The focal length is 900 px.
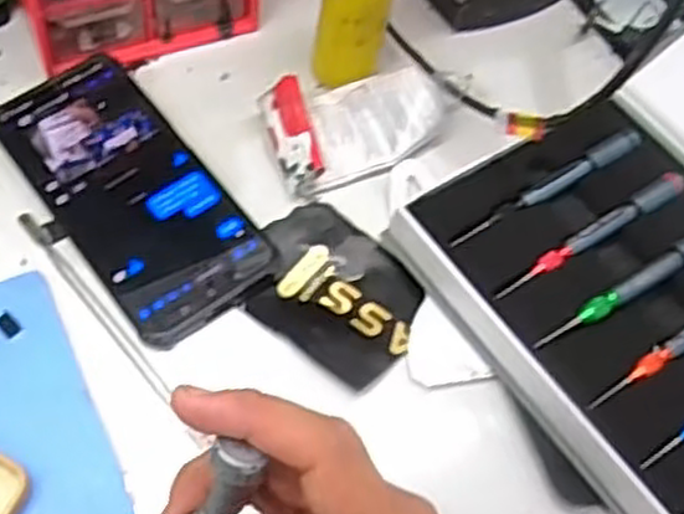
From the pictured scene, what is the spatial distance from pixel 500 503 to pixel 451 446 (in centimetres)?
3.3

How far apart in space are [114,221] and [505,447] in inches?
8.49

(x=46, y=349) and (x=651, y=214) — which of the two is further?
(x=651, y=214)

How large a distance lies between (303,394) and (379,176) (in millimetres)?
132

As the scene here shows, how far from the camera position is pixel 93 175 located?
0.454m

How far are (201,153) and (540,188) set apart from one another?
0.173 meters

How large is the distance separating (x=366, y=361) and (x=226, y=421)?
0.167m

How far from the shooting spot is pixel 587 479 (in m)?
0.397

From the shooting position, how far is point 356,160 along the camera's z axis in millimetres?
478

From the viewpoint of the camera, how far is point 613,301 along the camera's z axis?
0.416m

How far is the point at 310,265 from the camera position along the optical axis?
0.444 metres

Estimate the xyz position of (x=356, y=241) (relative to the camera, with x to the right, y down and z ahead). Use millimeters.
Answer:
(7, -8, 459)

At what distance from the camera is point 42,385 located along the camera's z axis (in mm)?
394

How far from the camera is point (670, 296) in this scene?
433 mm

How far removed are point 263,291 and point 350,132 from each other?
0.360 feet

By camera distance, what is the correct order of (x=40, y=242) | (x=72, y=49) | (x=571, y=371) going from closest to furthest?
(x=571, y=371) < (x=40, y=242) < (x=72, y=49)

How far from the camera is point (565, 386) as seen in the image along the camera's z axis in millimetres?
394

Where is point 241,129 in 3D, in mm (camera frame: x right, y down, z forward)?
(-54, -68, 487)

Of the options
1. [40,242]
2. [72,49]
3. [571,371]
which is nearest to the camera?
[571,371]

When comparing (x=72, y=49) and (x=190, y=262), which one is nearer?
(x=190, y=262)

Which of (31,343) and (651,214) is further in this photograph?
(651,214)

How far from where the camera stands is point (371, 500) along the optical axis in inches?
10.11

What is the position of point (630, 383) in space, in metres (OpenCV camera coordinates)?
(0.128, 0.056, 0.407)
